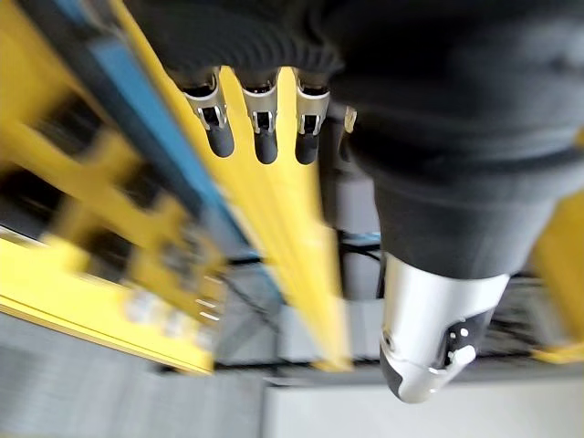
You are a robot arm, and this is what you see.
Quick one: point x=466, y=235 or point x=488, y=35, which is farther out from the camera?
Point x=466, y=235.

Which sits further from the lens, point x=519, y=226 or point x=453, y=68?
Point x=519, y=226.

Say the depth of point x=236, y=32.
Approximately 0.055 metres.

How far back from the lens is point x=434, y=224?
Approximately 0.073 metres.

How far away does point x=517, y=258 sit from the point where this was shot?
Approximately 0.069 metres.

